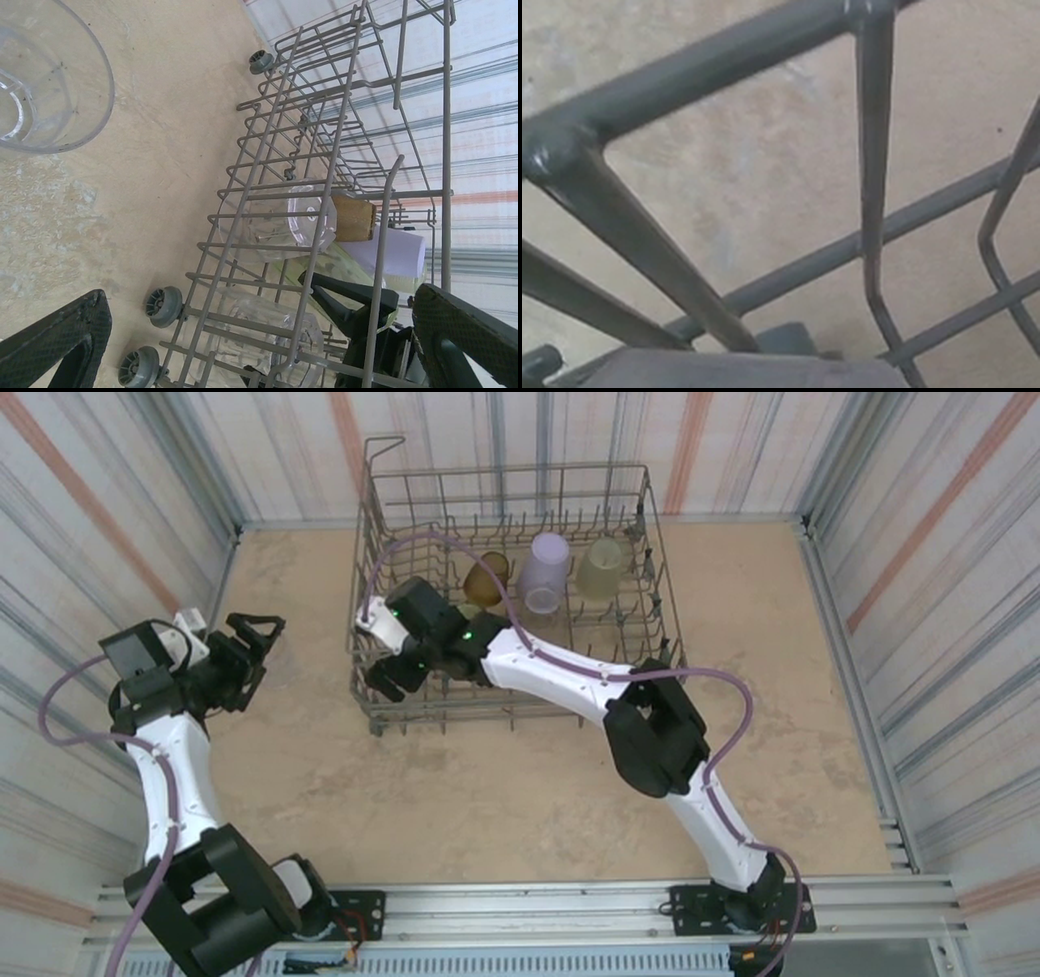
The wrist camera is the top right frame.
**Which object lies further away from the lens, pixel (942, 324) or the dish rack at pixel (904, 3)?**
pixel (942, 324)

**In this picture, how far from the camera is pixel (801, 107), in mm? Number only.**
241

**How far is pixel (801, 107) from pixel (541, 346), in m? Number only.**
0.10

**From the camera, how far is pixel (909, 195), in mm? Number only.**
228

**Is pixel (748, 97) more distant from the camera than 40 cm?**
nope

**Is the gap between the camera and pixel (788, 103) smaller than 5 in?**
nope

